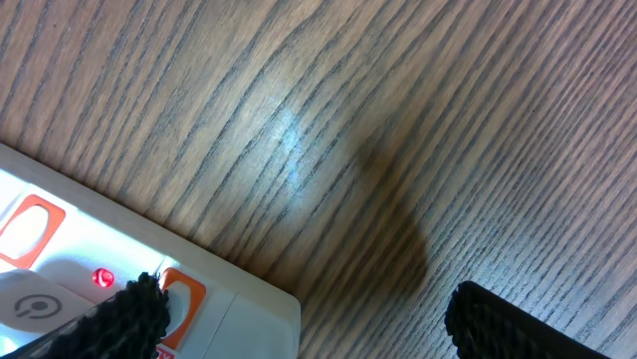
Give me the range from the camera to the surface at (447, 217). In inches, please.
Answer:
4.4 inches
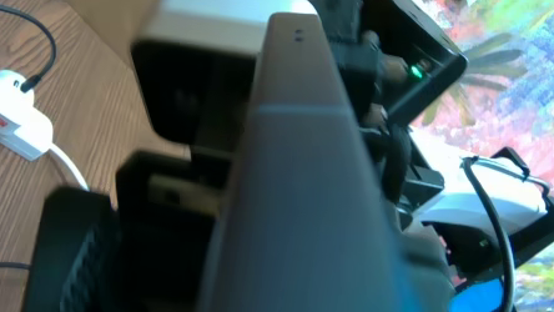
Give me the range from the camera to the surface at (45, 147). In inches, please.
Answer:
18.5 inches
